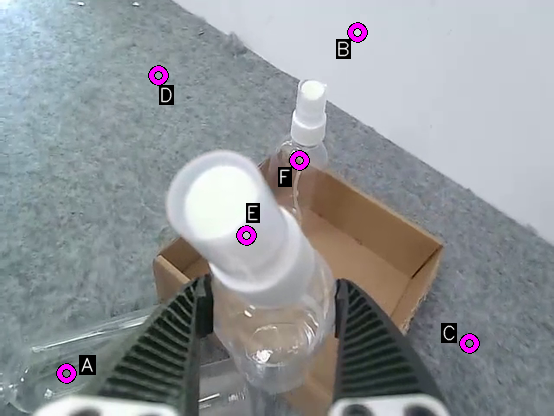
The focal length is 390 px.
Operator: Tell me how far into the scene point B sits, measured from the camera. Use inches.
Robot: 16.2 inches
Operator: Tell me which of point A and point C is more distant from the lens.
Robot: point C
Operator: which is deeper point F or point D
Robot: point D
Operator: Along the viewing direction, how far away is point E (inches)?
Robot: 2.7 inches
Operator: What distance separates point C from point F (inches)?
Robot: 8.0 inches
